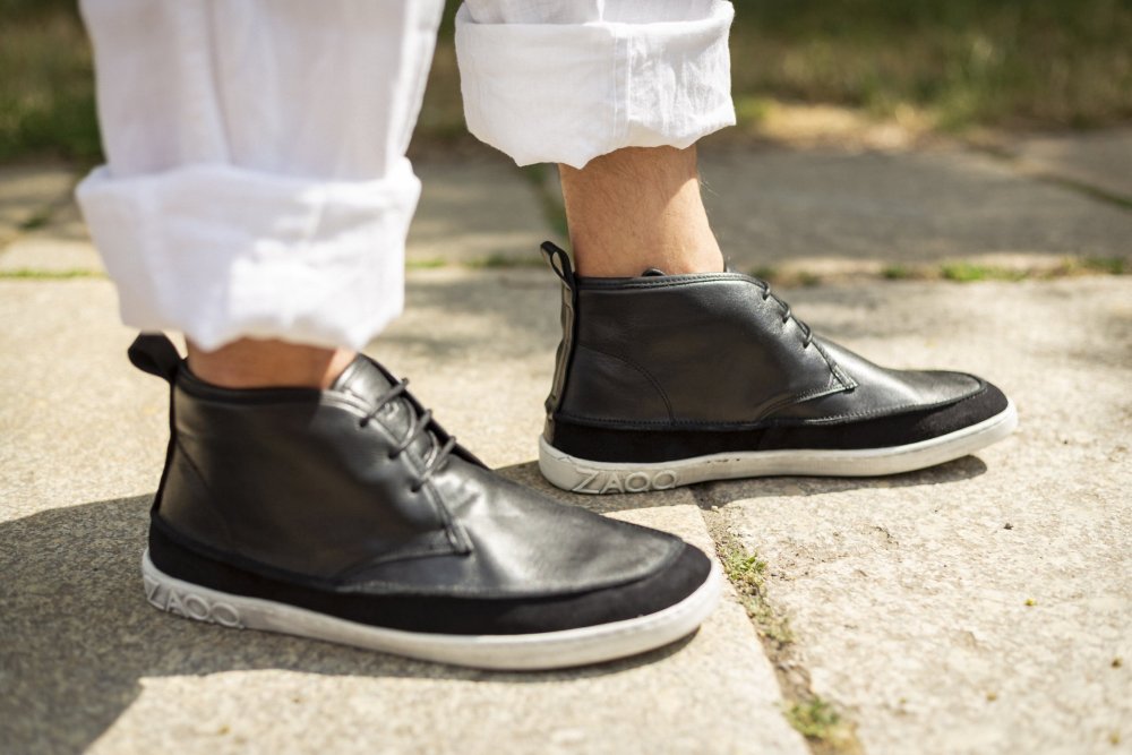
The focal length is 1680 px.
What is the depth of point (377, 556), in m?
0.843
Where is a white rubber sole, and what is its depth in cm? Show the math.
Position in the image: (440, 645)
Edge pixels: (146, 595), (689, 632)
Apparent span = √((689 − 146)² + (632 − 595)²) = 544 px
Actual span ≈ 27.0 cm
Distance = focal length × actual span ÷ apparent span = 1680 × 27.0 ÷ 544 = 83.4 cm
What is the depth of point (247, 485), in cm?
84.1
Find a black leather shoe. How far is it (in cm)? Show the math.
Position in the image: (393, 534)
Edge pixels: (166, 466), (701, 620)
Apparent span = √((701 − 166)² + (620 − 466)²) = 557 px
Actual span ≈ 27.9 cm
Distance = focal length × actual span ÷ apparent span = 1680 × 27.9 ÷ 557 = 84.2 cm
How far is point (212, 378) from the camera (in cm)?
83.0
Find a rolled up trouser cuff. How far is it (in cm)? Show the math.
Position in the image: (254, 251)
Edge pixels: (94, 238), (403, 262)
Apparent span = √((403 − 94)² + (262 − 238)²) = 310 px
Actual span ≈ 14.0 cm
Distance = focal length × actual span ÷ apparent span = 1680 × 14.0 ÷ 310 = 75.9 cm
